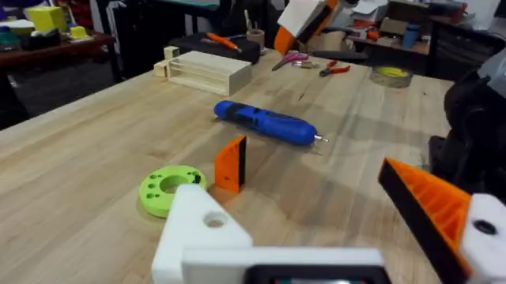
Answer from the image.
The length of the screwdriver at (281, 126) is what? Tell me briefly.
around 22.0 cm
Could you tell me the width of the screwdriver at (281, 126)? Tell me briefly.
4.3 cm or so.
